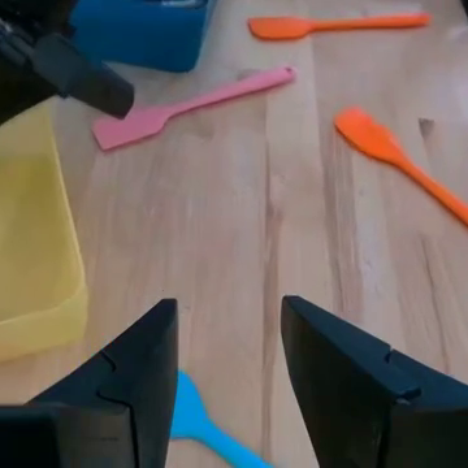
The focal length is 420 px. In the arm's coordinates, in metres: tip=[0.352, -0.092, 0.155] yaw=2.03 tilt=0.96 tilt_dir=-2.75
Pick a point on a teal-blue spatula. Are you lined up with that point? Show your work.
Teal-blue spatula: pixel (194, 427)
Where the gripper would land if lowered vertically: (181, 428)
Offset right in the image ≈ 0.007 m
Offset up in the image ≈ 0.001 m
Image right, in the arm's axes = (cos(yaw), sin(yaw)) = (cos(2.03), sin(2.03)) = (-0.443, 0.896)
Image up, in the arm's axes = (-sin(yaw), cos(yaw)) = (-0.896, -0.443)
Move = offset right * image right + offset up * image up = 0.007 * (-0.443, 0.896) + 0.001 * (-0.896, -0.443) = (-0.004, 0.006) m
Target = tip + move = (0.352, -0.092) + (-0.004, 0.006) = (0.348, -0.086) m
Distance to move = sqrt((-0.004)^2 + 0.006^2) = 0.007 m
Lined up (within 0.02 m)? 0.007 < 0.02, so yes
